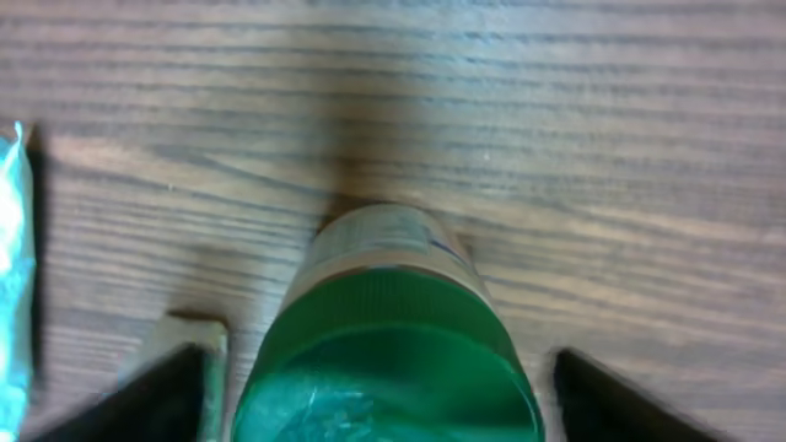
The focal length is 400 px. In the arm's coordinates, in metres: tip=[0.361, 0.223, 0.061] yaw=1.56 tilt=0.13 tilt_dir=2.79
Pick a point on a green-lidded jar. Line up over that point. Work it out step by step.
Green-lidded jar: at (386, 366)
Going straight down, the gripper lands at: (388, 365)
Gap right in the picture ≈ -0.001 m
Gap up in the picture ≈ 0.014 m
Picture right, in the arm's axes = (cos(yaw), sin(yaw)) = (cos(1.56), sin(1.56)) = (0.011, 1.000)
Picture up, in the arm's axes = (-sin(yaw), cos(yaw)) = (-1.000, 0.011)
Move = gap right × picture right + gap up × picture up = -0.001 × (0.011, 1.000) + 0.014 × (-1.000, 0.011) = (-0.014, -0.001) m
New position = tip + move = (0.361, 0.223) + (-0.014, -0.001) = (0.347, 0.222) m
Length of the move = √((-0.014)² + (-0.001)²) = 0.014 m
Lined up already (within 0.02 m)? 0.014 < 0.02, so yes
